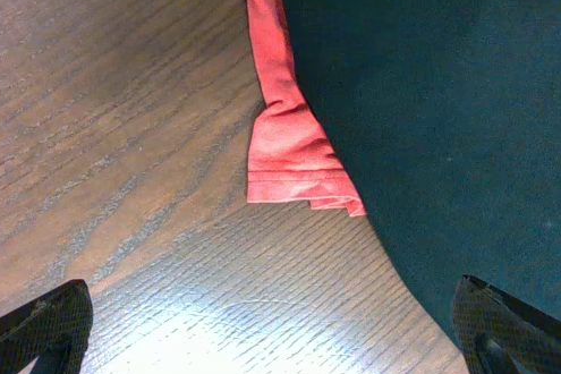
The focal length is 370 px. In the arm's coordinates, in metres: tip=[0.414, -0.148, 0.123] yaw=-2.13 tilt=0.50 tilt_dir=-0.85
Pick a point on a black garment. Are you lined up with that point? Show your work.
Black garment: pixel (467, 66)
Spot straight below the gripper: (236, 241)
Error right in the image ~ 0.149 m
Error up in the image ~ 0.112 m
Image right, in the arm's axes = (cos(yaw), sin(yaw)) = (cos(-2.13), sin(-2.13)) = (-0.531, -0.848)
Image up, in the arm's axes = (-sin(yaw), cos(yaw)) = (0.848, -0.531)
Move = error right * image right + error up * image up = 0.149 * (-0.531, -0.848) + 0.112 * (0.848, -0.531) = (0.016, -0.186) m
Goal = tip + move = (0.414, -0.148) + (0.016, -0.186) = (0.430, -0.334) m
Length of the move = sqrt(0.016**2 + (-0.186)**2) = 0.187 m
Lined up (within 0.02 m)? 0.187 >= 0.02, so no
